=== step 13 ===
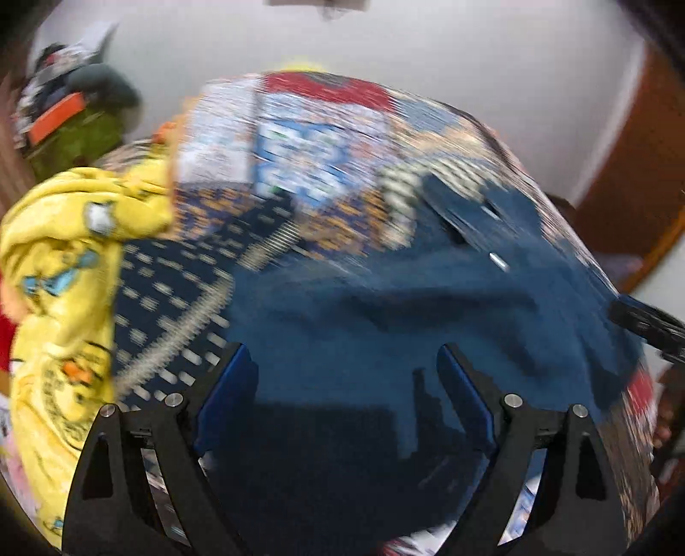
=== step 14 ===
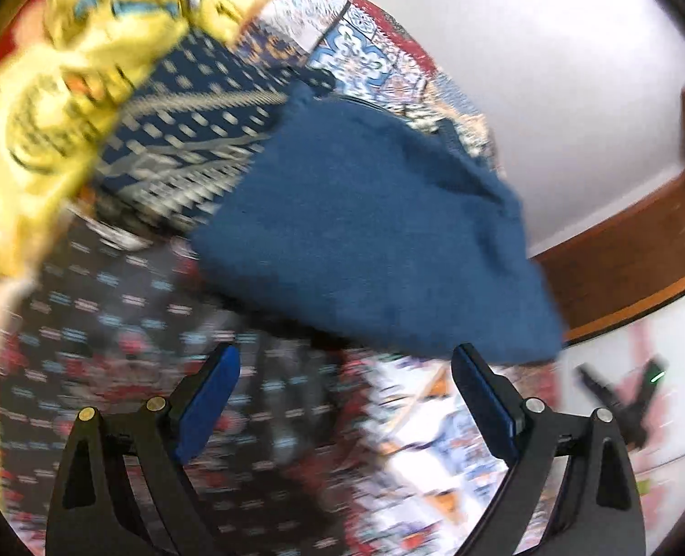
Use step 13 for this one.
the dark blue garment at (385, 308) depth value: 0.169 metres.
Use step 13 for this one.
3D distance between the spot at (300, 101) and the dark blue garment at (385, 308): 0.341 metres.
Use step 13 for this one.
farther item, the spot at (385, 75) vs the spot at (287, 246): The spot at (385, 75).
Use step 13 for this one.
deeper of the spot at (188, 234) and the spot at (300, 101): The spot at (300, 101).
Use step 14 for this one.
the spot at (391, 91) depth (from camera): 0.389 metres.
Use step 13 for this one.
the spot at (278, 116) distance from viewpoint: 0.309 metres.
